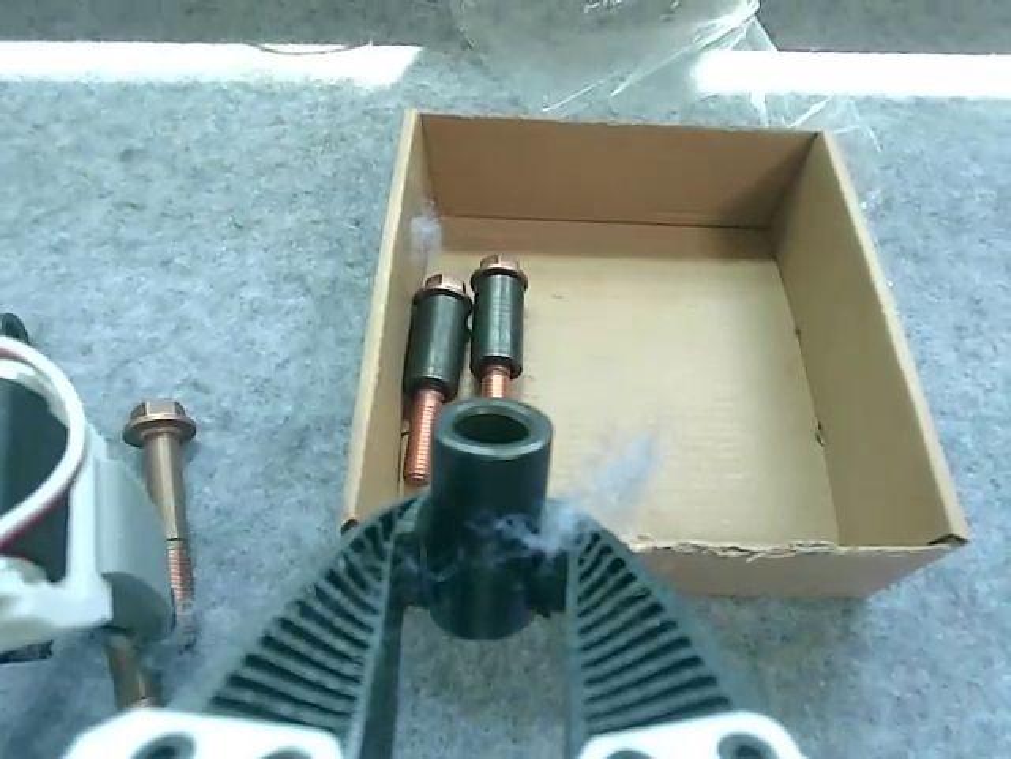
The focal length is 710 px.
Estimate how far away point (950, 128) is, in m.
0.342
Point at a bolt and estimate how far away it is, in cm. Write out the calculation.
Location: (436, 340)
Opposite edges: (405, 377), (457, 384)
Size in the image = √((457 − 405)² + (384 − 377)²) = 52 px
Real size ≈ 1.7 cm
Depth = focal length × real size ÷ size in the image = 710 × 1.7 ÷ 52 = 23.2 cm
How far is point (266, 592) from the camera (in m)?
0.206
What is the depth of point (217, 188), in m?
0.291
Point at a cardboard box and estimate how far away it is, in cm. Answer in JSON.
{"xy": [711, 312], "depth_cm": 26.9}
